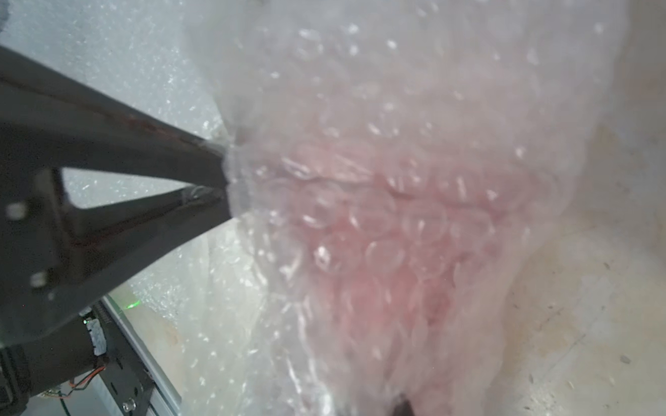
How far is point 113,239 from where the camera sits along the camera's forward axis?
4.55 inches

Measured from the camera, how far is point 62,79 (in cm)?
9.5

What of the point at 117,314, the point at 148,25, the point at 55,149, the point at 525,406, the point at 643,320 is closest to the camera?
the point at 55,149

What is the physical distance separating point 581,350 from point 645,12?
4.59 inches

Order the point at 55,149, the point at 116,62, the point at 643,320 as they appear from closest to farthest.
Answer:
the point at 55,149 < the point at 643,320 < the point at 116,62

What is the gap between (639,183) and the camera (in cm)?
10.5

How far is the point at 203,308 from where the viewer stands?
0.287m

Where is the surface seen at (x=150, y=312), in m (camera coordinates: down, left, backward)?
(0.091, 0.166, -0.347)

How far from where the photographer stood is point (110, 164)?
9.6 cm

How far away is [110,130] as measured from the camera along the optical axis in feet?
0.306

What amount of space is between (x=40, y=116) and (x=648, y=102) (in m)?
0.170

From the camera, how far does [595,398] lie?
4.92 inches

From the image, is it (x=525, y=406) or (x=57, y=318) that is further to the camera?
(x=525, y=406)

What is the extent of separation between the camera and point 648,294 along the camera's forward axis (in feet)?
0.356

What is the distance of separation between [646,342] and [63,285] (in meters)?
0.189

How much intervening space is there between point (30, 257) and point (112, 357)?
0.361 m

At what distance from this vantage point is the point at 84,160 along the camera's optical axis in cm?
9.1

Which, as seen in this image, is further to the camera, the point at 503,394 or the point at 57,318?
the point at 503,394

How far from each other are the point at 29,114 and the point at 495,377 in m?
0.180

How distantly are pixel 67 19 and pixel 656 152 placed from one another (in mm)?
446

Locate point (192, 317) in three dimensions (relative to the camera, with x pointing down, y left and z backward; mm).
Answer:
(84, 112, -300)

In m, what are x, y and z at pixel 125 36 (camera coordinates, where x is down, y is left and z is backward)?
(-0.126, 0.159, -0.288)

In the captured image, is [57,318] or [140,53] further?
[140,53]
